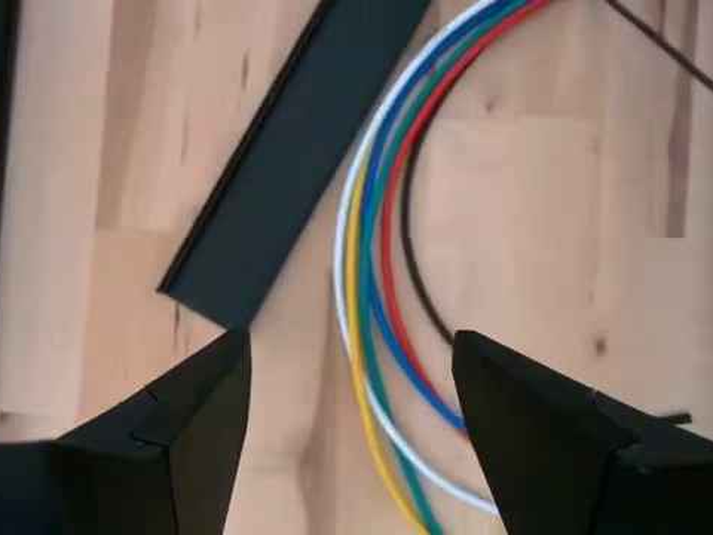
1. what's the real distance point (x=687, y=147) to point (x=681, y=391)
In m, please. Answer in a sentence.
I get 0.125 m.
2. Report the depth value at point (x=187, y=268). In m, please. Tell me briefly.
Maybe 0.246 m.
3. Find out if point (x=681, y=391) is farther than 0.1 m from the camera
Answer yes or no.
Yes.
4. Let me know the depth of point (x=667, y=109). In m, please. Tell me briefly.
Depth: 0.263 m.
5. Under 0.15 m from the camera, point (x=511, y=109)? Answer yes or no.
No.
